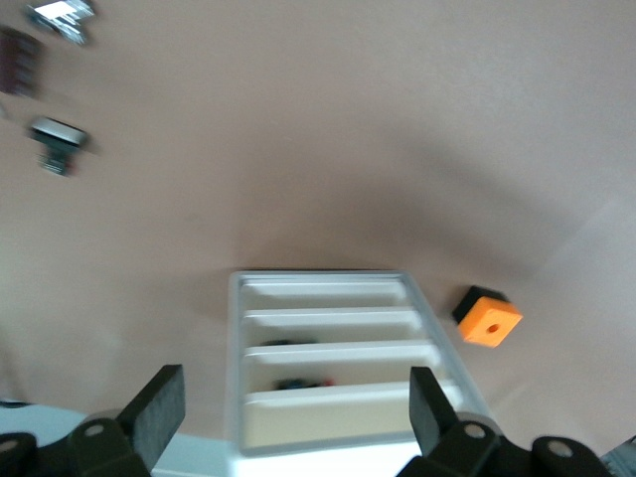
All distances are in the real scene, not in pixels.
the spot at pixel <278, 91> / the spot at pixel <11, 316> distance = 54.1 centimetres
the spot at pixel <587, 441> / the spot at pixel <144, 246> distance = 126.9 centimetres
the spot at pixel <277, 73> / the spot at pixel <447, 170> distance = 27.2 centimetres
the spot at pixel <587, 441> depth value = 108.2 centimetres
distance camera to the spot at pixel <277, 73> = 45.4 centimetres
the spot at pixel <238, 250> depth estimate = 58.4 centimetres
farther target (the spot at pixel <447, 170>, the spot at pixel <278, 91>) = the spot at pixel <447, 170>
